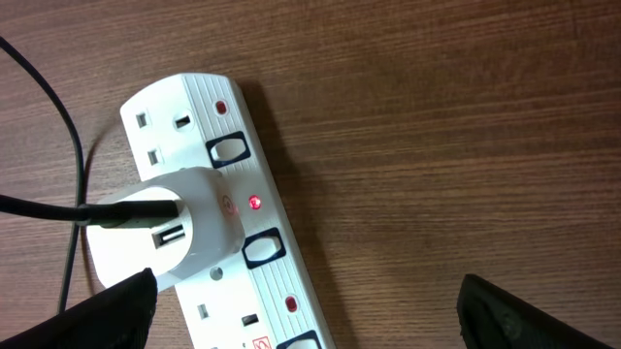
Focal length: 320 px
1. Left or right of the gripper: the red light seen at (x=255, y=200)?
left
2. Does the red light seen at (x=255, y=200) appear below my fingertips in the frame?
no
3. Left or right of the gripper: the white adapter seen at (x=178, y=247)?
left
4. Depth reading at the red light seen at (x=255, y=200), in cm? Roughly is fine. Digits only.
16
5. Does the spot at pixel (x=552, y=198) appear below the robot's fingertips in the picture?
no
